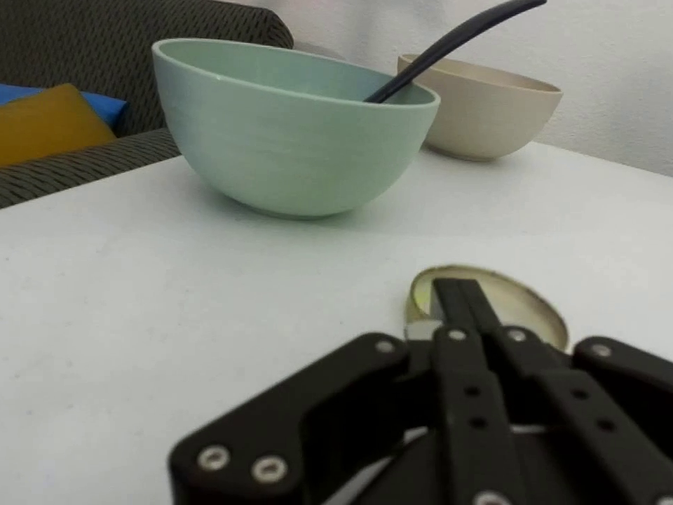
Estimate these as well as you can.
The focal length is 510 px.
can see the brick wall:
nope
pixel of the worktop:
(165, 315)
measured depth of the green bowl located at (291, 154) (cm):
22.3
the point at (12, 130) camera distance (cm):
54.8
